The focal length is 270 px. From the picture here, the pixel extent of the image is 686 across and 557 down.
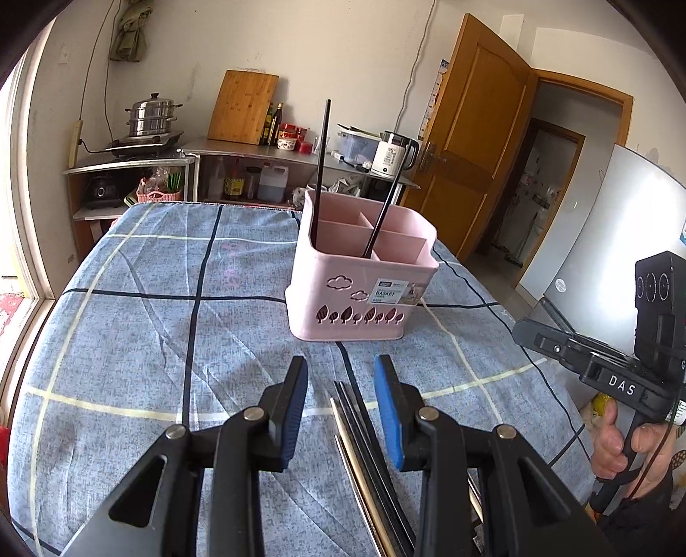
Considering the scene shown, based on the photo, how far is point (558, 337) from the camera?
13.9cm

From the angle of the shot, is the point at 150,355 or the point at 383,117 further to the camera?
the point at 383,117

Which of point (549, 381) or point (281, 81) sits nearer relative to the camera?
point (549, 381)

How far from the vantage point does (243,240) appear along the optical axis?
1.397 ft

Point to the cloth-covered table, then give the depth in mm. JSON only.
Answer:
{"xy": [149, 322], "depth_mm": 231}

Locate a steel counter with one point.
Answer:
[256, 149]

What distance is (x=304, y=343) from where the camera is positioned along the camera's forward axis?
0.281 metres

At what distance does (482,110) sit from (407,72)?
545 millimetres

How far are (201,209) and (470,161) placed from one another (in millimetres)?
1595

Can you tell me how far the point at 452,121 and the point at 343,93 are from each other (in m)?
0.669

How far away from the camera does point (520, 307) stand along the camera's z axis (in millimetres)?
2278

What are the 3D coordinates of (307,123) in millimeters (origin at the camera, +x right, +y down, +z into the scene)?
(-207, -936, 1392)

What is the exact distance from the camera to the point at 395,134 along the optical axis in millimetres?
1173

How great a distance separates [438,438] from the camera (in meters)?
0.063

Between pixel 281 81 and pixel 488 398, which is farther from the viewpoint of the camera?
pixel 281 81

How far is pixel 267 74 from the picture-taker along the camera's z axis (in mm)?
1111

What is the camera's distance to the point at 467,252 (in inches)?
76.46

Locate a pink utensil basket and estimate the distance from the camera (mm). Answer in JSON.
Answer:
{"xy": [365, 291], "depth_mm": 273}

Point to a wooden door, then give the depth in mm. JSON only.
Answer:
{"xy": [472, 127], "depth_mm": 1300}

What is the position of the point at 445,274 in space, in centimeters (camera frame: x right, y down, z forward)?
(21.8, -1.1, 53.7)

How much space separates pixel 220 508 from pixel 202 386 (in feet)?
0.640
